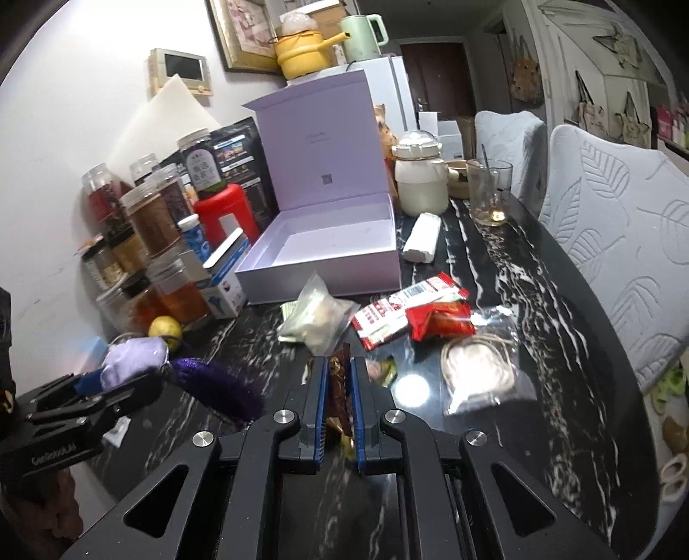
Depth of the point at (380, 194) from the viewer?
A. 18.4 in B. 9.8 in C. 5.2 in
A
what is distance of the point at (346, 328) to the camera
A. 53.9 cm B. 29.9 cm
B
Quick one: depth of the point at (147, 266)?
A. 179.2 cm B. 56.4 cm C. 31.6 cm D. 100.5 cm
C
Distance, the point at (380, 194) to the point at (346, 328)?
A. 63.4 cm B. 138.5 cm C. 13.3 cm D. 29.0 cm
D
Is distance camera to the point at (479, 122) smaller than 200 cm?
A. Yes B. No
A
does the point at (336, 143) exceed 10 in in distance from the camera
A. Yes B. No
A
